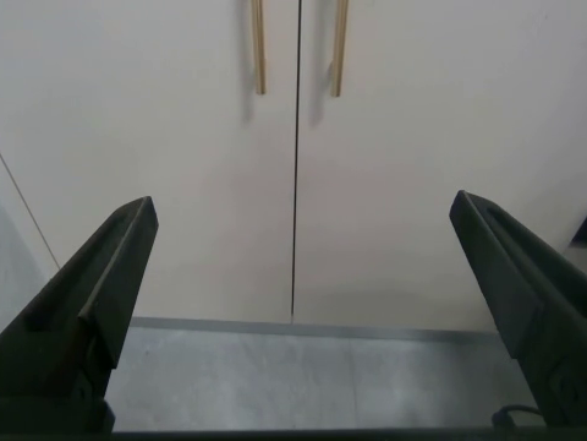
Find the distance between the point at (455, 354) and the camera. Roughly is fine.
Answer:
32 inches
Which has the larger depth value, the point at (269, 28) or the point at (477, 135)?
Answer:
the point at (477, 135)
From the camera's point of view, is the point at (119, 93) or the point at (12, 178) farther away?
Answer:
the point at (12, 178)
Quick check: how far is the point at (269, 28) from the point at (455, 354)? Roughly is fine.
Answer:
28 inches
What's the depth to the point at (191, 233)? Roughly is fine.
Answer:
23 inches
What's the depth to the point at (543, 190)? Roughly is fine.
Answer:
21 inches
